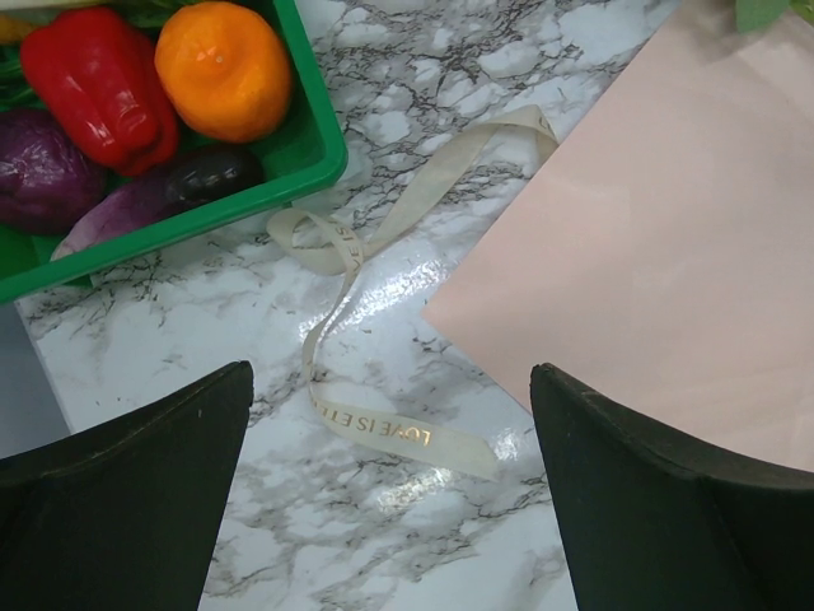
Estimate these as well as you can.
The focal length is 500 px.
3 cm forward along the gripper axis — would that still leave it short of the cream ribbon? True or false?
true
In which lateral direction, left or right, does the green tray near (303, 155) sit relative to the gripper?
Should be left.
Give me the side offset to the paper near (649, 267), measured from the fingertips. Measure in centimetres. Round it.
Should be 16 cm to the right.
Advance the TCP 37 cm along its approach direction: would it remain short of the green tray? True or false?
false
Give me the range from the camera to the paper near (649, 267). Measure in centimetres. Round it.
Depth: 33 cm.
